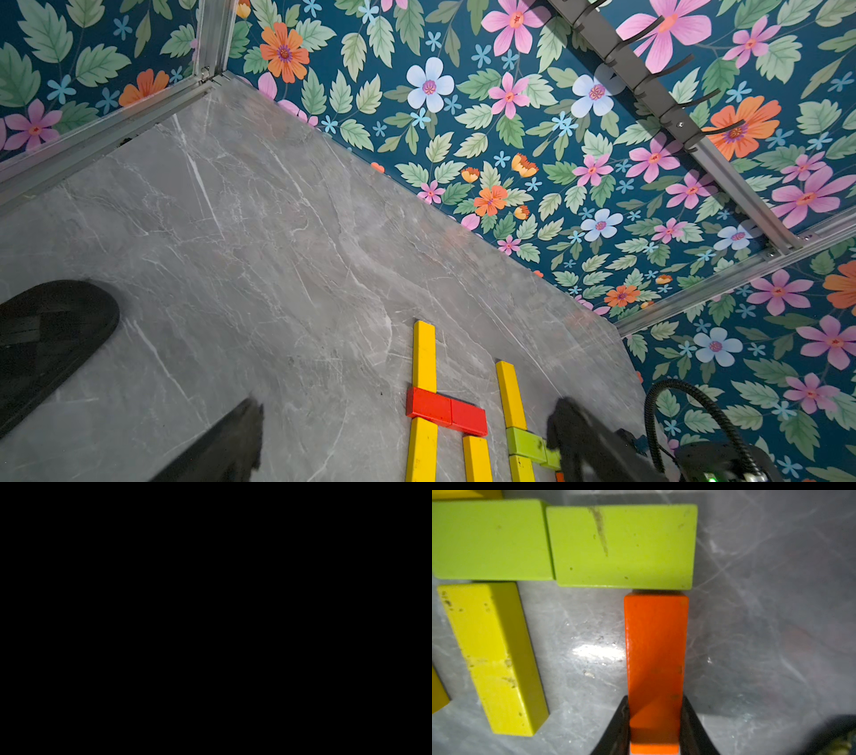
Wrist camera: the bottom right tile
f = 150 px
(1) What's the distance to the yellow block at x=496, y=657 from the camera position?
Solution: It's about 8.1 cm away.
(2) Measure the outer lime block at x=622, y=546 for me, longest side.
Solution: around 6.0 cm
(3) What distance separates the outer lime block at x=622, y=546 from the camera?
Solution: 6.1 cm or so.
